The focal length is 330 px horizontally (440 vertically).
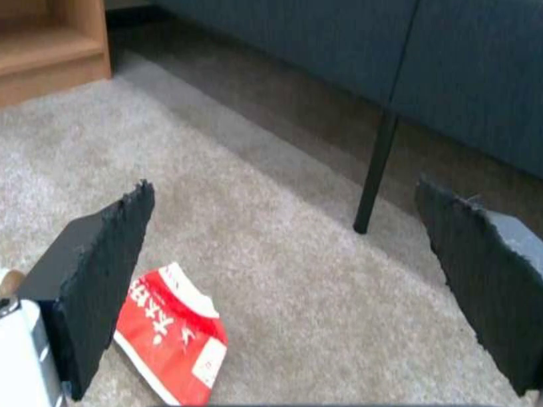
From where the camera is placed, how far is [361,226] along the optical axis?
23.35 inches

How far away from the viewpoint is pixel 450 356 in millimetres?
459

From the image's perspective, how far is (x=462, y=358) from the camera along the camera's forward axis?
1.510ft

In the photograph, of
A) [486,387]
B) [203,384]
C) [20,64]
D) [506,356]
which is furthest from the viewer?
[20,64]

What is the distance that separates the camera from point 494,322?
91mm

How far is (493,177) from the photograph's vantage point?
31.09 inches

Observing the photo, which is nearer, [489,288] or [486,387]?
[489,288]

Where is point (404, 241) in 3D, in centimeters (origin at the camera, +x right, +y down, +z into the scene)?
(24.1, 5.2, 60.0)

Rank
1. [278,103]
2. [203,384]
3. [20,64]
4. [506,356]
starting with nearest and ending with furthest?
[506,356]
[203,384]
[20,64]
[278,103]

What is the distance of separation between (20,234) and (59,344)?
20.65 inches

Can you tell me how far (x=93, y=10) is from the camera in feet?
2.615

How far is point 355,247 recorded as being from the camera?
1.872ft

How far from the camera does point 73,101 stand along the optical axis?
0.760 metres

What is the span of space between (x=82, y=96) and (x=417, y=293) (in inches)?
31.71

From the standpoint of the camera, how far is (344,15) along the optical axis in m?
0.481

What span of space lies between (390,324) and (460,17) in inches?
12.54

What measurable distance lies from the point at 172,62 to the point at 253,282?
71.9 cm

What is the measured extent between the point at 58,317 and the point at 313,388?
0.373 metres

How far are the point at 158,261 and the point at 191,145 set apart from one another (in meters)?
0.275

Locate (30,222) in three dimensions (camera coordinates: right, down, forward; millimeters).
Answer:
(-378, 22, 496)

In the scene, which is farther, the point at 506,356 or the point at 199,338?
the point at 199,338

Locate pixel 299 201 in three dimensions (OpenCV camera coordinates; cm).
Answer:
(5.3, -0.3, 63.4)

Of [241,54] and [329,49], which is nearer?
[329,49]
